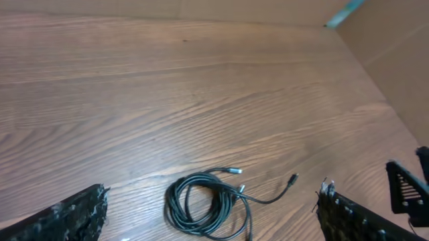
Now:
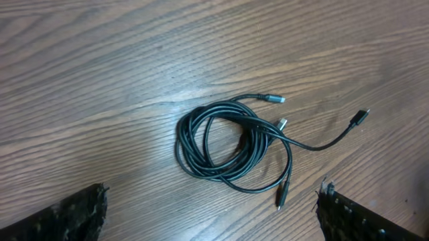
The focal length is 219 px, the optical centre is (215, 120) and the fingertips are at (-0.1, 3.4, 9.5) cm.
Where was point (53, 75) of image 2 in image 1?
[82, 159]
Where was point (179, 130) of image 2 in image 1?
[168, 195]
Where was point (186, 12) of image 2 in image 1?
[171, 117]
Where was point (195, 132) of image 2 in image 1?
[179, 197]
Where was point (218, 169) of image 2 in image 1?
[196, 224]
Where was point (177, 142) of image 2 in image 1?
[166, 205]
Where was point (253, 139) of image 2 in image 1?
[220, 200]
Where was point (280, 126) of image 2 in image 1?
[240, 189]
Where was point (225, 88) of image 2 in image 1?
[199, 164]
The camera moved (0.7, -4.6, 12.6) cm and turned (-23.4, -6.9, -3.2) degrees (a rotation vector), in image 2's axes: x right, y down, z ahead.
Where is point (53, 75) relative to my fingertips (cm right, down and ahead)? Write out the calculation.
Match in image 1: (82, 159)
Lens distortion: small
Corrected for the turn = (82, 159) rotated by (23.4, 6.9, 3.2) degrees = (115, 62)
Parallax in x = 115 - 53 = 62 px
Pixels from centre = 115 - 215 = -100 px
Depth = (focal length * move right - pixels from centre * move ahead) / parallax = (219 * 0.7 - (-100) * 12.6) / 62 = (153.3 - (-1260)) / 62 = 1413.3 / 62 = 22.8 cm
Right of the camera ~ -17.1 cm
Down from the camera ~ -4.8 cm
Offset = (right, down, depth) - fingertips = (-17.1, -4.8, 22.8) - (-0.1, 3.4, 9.5) = (-17.0, -8.2, 13.3) cm
Between the fingers? no
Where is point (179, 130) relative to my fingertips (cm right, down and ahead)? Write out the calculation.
Match in image 1: (168, 195)
Lens distortion: small
Corrected for the turn = (168, 195) rotated by (23.4, 6.9, 3.2) degrees = (196, 100)
Parallax in y = 100 - 130 = -30 px
Pixels from centre = 100 - 120 = -20 px
Depth = (focal length * move down - pixels from centre * move ahead) / parallax = (219 * (-4.6) - (-20) * 12.6) / (-30) = (-1007.4 - (-252)) / (-30) = -755.4 / (-30) = 25.2 cm
Right of the camera = (x - centre x) * depth / focal length = (179 - 215) * 25.2 / 219 = -4.1 cm
Down from the camera = (y - centre y) * depth / focal length = (130 - 120) * 25.2 / 219 = 1.2 cm
Offset = (right, down, depth) - fingertips = (-4.1, 1.2, 25.2) - (-0.1, 3.4, 9.5) = (-4.0, -2.2, 15.7) cm
Between the fingers? no
